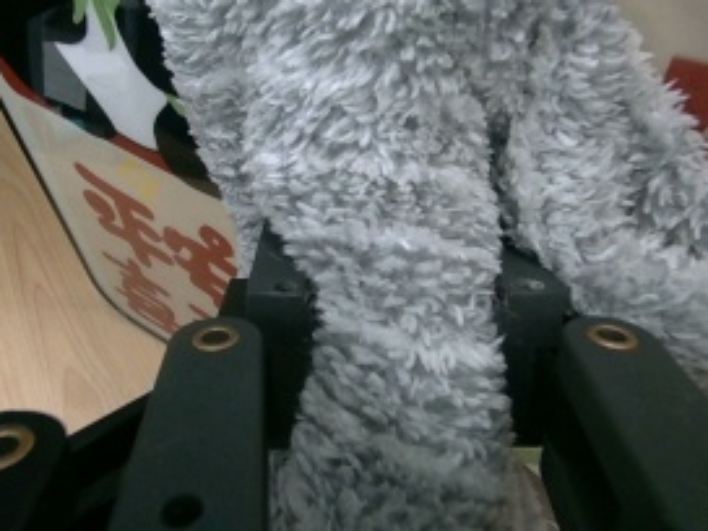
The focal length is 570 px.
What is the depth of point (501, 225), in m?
0.087
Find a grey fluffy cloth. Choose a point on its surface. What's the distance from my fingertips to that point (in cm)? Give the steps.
Where the fingertips would meet: pixel (378, 251), depth: about 11.2 cm
Grey fluffy cloth: pixel (425, 95), depth: about 7.7 cm
Forward = object depth - fingertip depth = 7.7 - 11.2 = -3.5 cm
Right of the fingertips: about 0.4 cm
Down from the fingertips: about -2.3 cm
Total distance = sqrt(forward^2 + right^2 + down^2) = sqrt((-3.5)^2 + 0.4^2 + (-2.3)^2) = 4.2 cm
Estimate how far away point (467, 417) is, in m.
0.073
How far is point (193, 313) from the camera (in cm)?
25.3
